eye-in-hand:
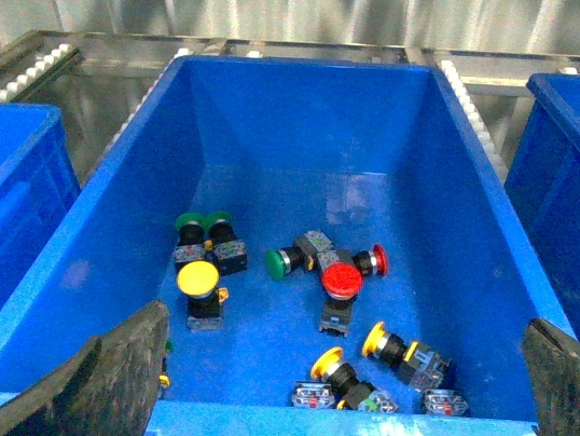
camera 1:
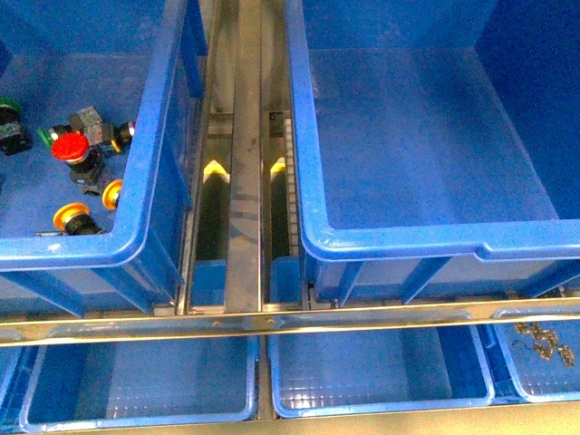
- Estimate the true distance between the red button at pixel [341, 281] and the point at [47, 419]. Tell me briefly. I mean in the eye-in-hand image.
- Approximately 38.1 cm.
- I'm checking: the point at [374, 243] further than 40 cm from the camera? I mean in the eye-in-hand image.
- Yep
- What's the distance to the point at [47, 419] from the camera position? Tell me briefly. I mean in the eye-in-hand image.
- The point at [47, 419] sits about 6.5 cm away.
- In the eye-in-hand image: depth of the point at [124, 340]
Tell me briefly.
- I'd say 8.4 cm.
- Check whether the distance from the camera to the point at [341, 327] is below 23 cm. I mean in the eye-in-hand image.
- Nope
